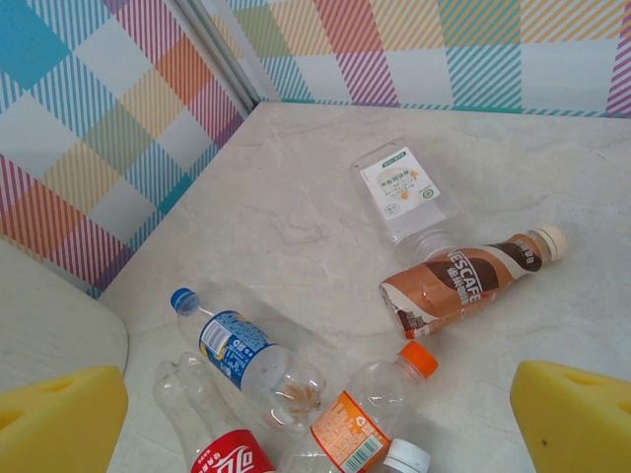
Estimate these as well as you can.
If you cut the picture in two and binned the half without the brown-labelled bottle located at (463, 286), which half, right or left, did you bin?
left
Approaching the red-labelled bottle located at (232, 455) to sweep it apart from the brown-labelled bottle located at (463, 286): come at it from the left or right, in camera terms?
right
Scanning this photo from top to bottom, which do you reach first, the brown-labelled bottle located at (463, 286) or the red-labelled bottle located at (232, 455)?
the brown-labelled bottle
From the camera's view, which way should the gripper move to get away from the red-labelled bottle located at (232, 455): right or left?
right
